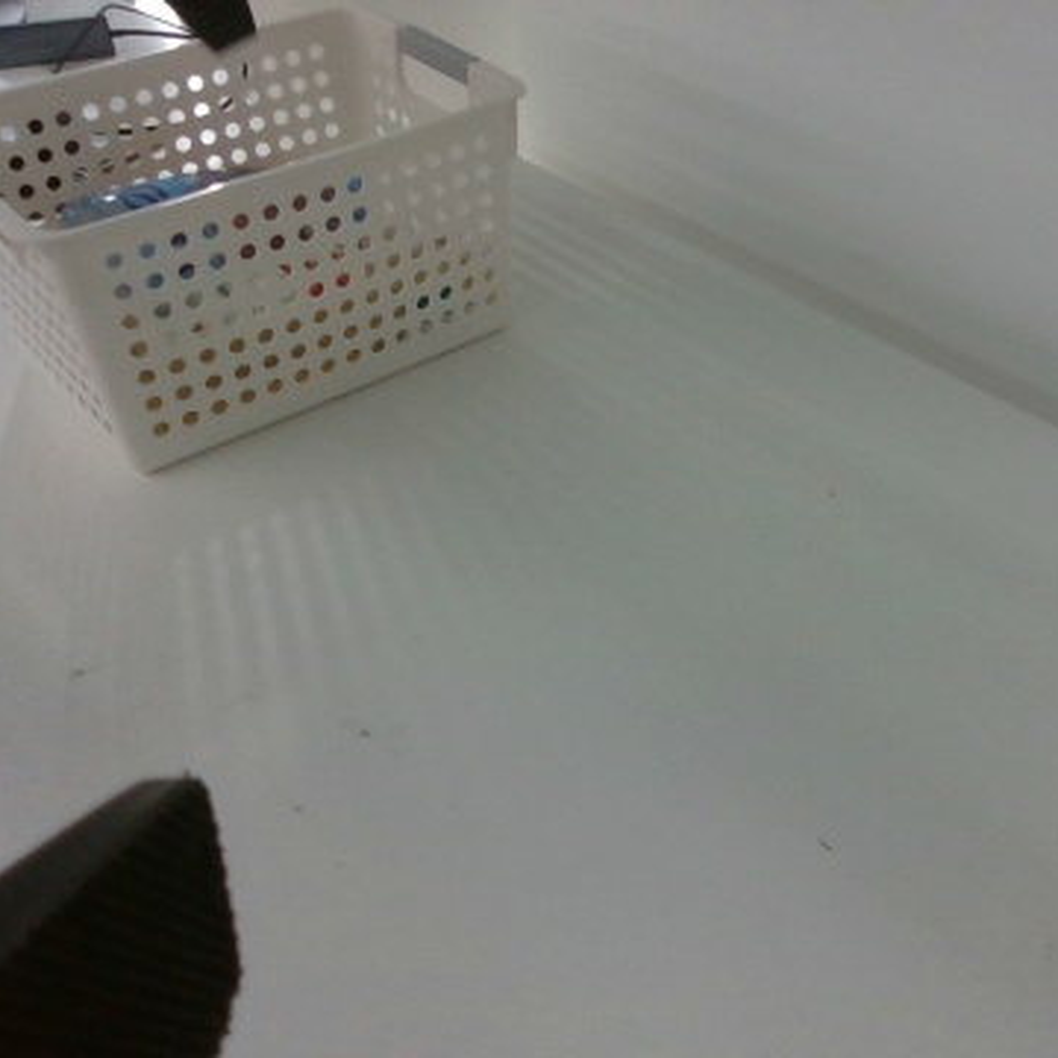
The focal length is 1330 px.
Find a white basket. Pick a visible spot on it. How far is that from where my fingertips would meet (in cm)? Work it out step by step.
Where the fingertips would meet: at (771, 881), depth ≈ 11.9 cm
White basket: at (233, 304), depth ≈ 65.1 cm
Ahead = object depth − fingertip depth = 65.1 − 11.9 = 53.2 cm
Right of the fingertips ≈ -23.3 cm
Down from the fingertips ≈ -14.0 cm
Straight-line distance = √(ahead² + right² + down²) = √(53.2² + (-23.3)² + (-14.0)²) = 59.7 cm
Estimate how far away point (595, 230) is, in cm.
87.7
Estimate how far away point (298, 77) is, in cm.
81.1
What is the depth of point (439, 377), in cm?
75.0
